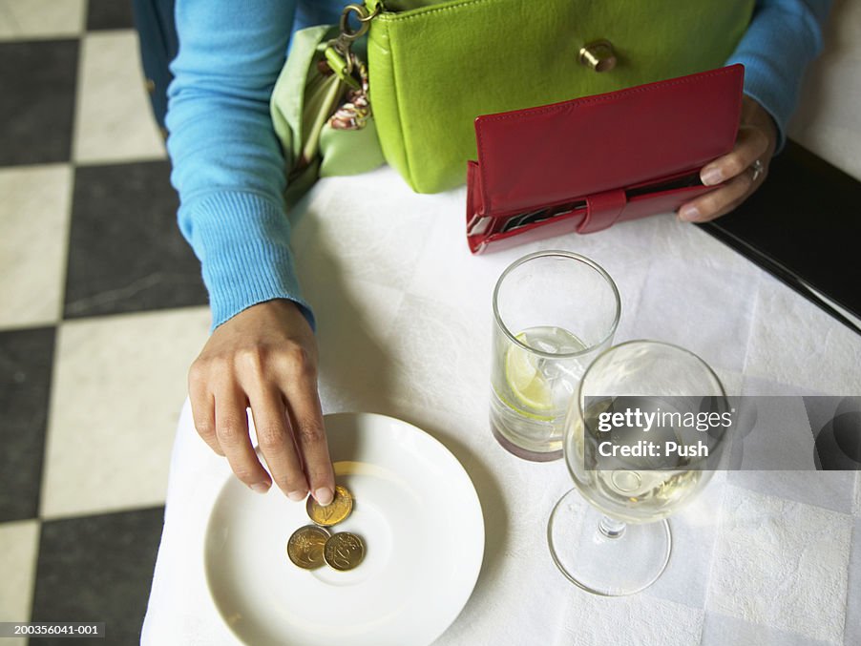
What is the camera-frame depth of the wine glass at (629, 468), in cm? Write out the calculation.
Opposite edges: (679, 345), (585, 592)
Physical size across the view: about 16.3 cm
Size in the image = sqrt((679 - 585)^2 + (592 - 345)^2) = 264 px
Focal length: about 730 px
Depth = focal length * physical size / size in the image = 730 * 16.3 / 264 = 45.1 cm
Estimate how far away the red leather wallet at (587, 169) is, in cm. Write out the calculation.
Opposite edges: (467, 189), (737, 133)
Physical size across the view: about 22.6 cm
Size in the image = sqrt((737 - 467)^2 + (189 - 133)^2) = 276 px
Depth = focal length * physical size / size in the image = 730 * 22.6 / 276 = 59.8 cm
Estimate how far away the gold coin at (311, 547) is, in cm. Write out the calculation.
Opposite edges: (310, 524), (310, 570)
Physical size across the view: about 3.3 cm
Size in the image = 570 - 524 = 46 px
Depth = focal length * physical size / size in the image = 730 * 3.3 / 46 = 52.4 cm
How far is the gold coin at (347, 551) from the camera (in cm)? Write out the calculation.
Opposite edges: (323, 551), (366, 551)
Physical size across the view: about 3.0 cm
Size in the image = 366 - 323 = 43 px
Depth = focal length * physical size / size in the image = 730 * 3.0 / 43 = 50.9 cm
